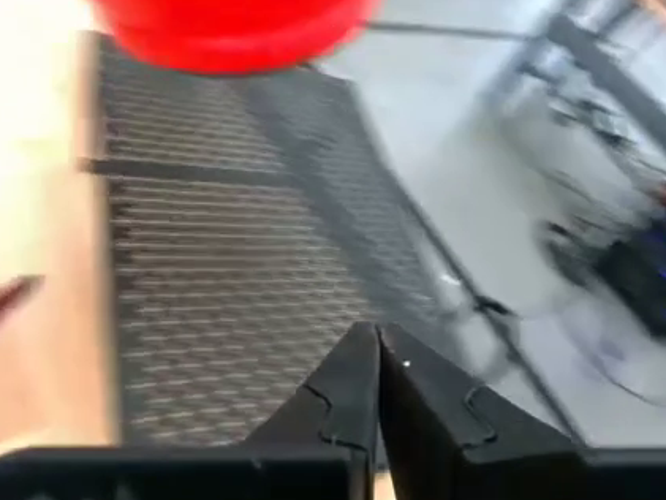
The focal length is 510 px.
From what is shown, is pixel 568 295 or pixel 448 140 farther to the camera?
pixel 448 140

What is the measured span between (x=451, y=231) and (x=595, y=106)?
4.536 feet

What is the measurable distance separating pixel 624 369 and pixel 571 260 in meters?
0.520

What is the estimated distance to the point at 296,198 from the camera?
403mm

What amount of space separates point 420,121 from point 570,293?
3.414 ft

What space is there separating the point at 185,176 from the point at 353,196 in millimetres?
136

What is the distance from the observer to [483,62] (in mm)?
3156

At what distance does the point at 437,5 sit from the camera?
3.335m

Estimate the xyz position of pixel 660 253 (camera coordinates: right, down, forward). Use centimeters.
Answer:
(139.9, 1.7, 217.3)

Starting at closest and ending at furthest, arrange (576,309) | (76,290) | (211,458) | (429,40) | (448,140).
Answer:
1. (211,458)
2. (76,290)
3. (576,309)
4. (448,140)
5. (429,40)

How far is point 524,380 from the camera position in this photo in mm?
1755

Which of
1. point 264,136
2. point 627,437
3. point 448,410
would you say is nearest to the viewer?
point 448,410

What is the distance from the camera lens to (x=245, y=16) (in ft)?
0.656

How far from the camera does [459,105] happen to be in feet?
8.886

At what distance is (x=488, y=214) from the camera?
2.243 meters

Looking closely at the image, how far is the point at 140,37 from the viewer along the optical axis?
214mm

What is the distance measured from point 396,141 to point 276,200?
6.391ft

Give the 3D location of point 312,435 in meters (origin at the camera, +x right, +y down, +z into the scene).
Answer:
(-0.002, 0.022, 0.059)

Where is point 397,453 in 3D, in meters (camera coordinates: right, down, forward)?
(0.011, 0.034, 0.083)

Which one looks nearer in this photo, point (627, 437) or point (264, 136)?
point (264, 136)

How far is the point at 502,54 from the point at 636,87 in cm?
112.4

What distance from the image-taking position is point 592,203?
2.697 meters

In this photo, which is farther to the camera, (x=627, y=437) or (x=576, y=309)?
(x=576, y=309)
